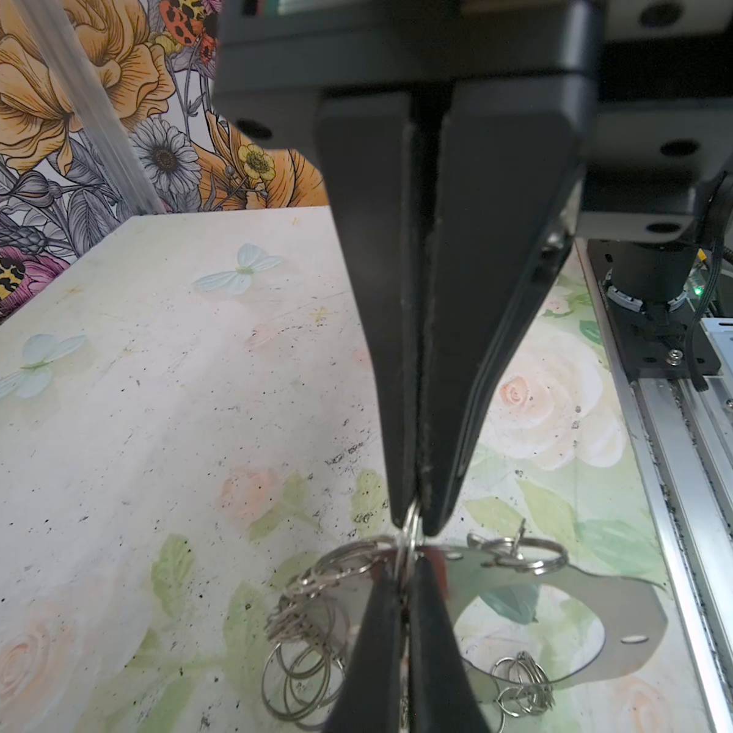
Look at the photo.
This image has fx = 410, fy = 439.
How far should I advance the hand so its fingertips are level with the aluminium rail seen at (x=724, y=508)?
133 mm

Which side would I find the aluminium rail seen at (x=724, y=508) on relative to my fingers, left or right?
right

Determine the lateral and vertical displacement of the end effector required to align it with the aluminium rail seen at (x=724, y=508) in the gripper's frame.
right by 210 mm and down by 117 mm

